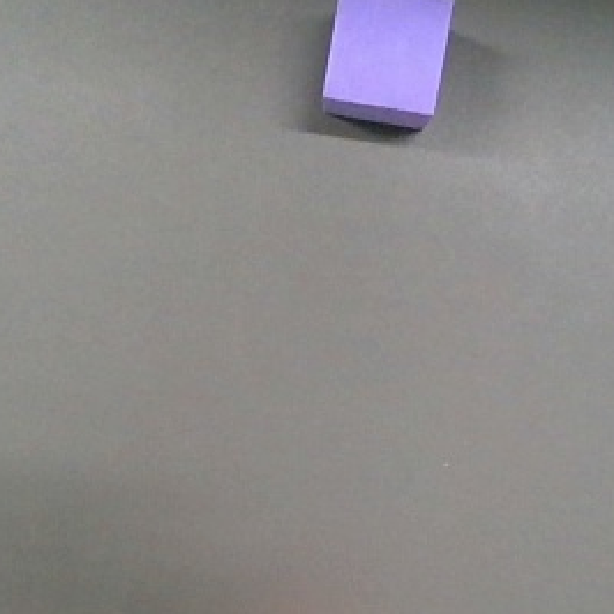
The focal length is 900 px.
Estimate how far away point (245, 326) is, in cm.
57.0
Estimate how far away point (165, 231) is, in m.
0.560
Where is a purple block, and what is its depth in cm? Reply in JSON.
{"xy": [386, 58], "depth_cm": 48.7}
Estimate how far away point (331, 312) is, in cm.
56.7
